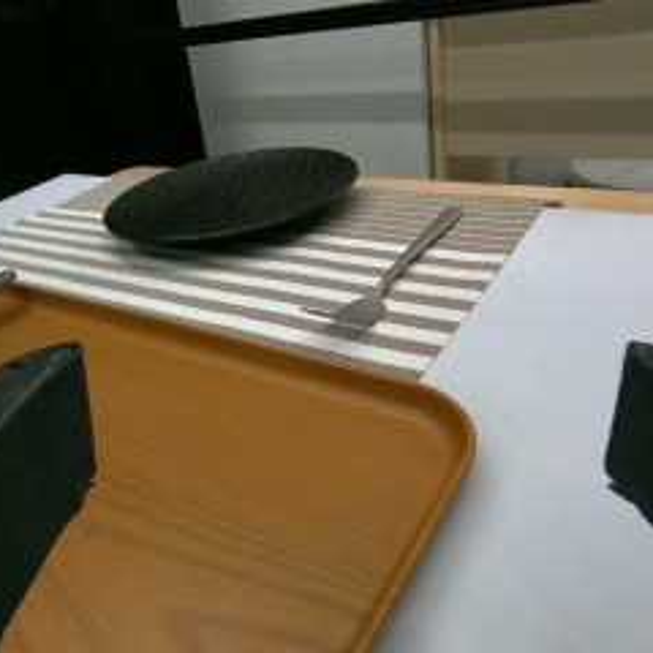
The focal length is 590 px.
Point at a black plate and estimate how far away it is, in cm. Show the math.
Position in the image: (238, 194)
Endpoints: (104, 221), (357, 170)
Size in pixels = sqrt((357 - 104)^2 + (221 - 170)^2) = 258 px
Physical size ≈ 20.4 cm
Distance from the camera = focal length * physical size / size in pixels = 590 * 20.4 / 258 = 46.7 cm
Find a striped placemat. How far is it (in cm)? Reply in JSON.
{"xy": [238, 287], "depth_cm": 37.3}
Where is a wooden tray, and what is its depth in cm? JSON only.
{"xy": [243, 542], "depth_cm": 20.0}
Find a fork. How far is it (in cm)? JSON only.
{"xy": [363, 311], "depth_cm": 32.0}
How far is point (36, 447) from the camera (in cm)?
7.5
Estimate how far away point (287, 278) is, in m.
0.372
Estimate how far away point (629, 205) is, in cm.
43.7
